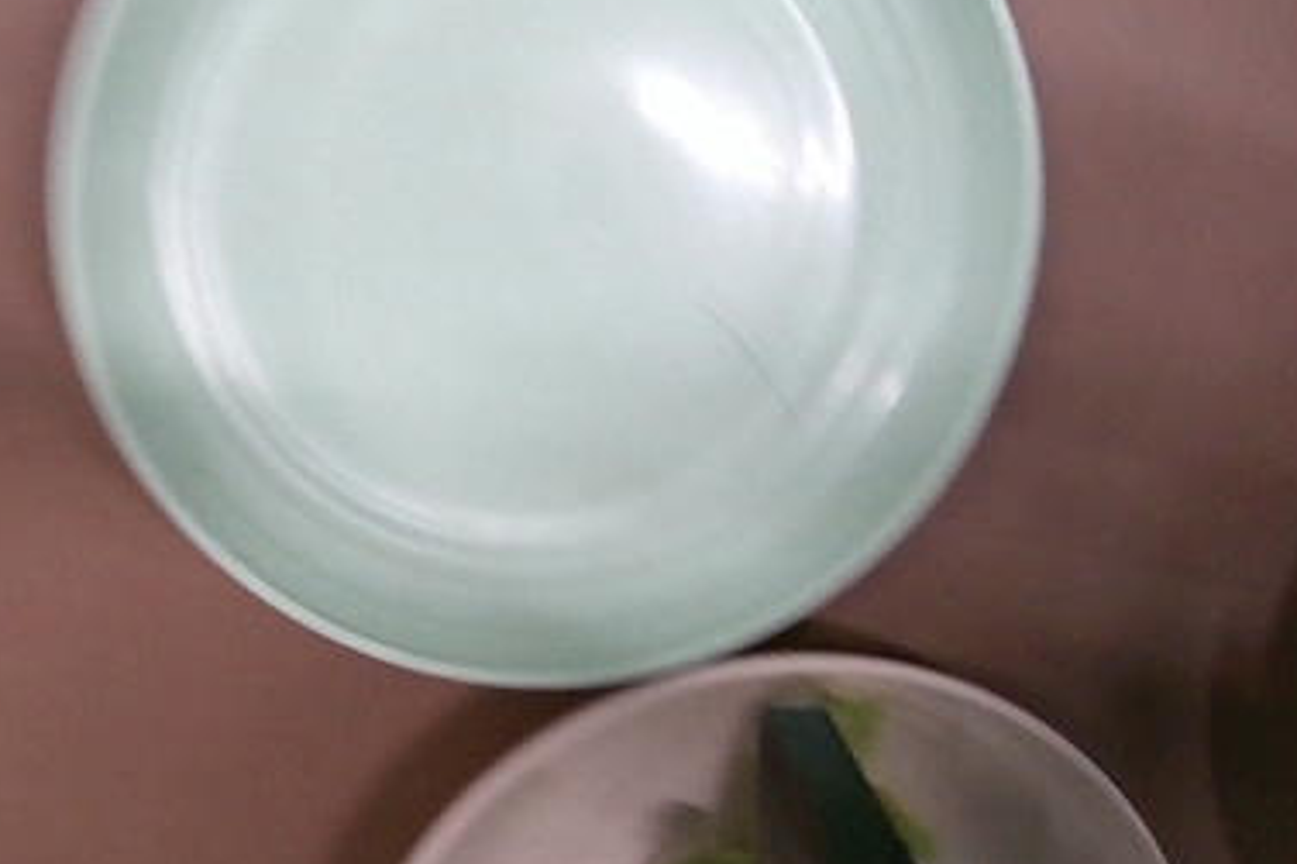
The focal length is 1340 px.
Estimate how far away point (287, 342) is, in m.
0.286
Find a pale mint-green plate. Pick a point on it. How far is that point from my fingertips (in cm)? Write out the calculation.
Where the fingertips would meet: at (367, 766), depth ≈ 16.4 cm
Pale mint-green plate: at (552, 194), depth ≈ 28.6 cm
Ahead = object depth − fingertip depth = 28.6 − 16.4 = 12.2 cm
Right of the fingertips ≈ 3.2 cm
Down from the fingertips ≈ -7.7 cm
Total distance = √(ahead² + right² + down²) = √(12.2² + 3.2² + (-7.7)²) = 14.8 cm
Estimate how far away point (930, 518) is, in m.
0.310
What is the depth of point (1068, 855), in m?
0.309
